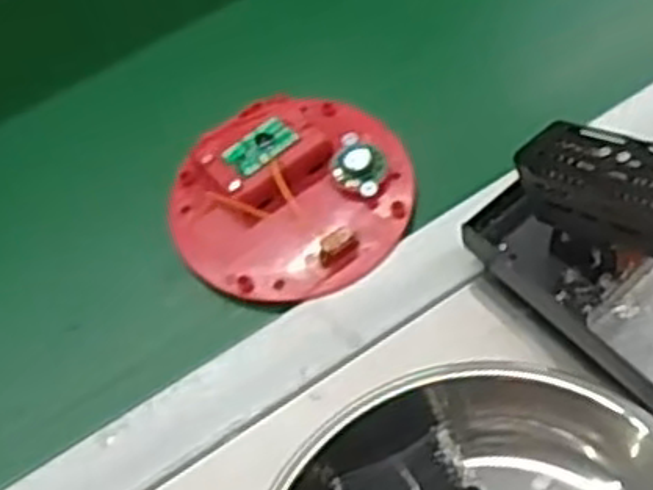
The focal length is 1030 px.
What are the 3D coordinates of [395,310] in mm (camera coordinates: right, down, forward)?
(33, 31, 487)

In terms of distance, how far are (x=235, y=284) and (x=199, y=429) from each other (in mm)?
73

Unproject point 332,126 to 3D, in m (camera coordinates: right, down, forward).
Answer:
(0.003, -0.063, 0.541)

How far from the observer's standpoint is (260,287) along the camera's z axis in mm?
504

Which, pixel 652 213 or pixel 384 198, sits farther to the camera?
pixel 384 198

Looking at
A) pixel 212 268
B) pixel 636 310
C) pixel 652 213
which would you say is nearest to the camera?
pixel 652 213

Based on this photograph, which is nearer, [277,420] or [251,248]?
[277,420]

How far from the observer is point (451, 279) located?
19.19 inches

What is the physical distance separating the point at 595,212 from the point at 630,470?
0.10 metres

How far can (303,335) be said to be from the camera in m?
0.49

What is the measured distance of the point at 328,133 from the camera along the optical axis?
1.747ft

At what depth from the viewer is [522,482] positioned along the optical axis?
44.0cm

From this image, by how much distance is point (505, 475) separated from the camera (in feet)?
1.46

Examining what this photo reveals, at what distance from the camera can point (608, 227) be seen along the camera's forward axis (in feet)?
1.35

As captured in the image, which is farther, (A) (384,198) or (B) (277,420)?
(A) (384,198)

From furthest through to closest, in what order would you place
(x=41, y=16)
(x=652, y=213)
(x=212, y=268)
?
(x=41, y=16)
(x=212, y=268)
(x=652, y=213)

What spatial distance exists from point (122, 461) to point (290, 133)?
0.18 m

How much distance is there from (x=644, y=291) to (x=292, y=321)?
0.17 metres

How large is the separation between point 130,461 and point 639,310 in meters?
0.24

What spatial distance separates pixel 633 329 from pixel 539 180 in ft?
0.27

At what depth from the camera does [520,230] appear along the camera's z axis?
0.49 meters

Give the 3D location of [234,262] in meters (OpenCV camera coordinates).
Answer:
(-0.045, 0.008, 0.513)

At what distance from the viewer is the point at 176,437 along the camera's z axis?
47.0 cm
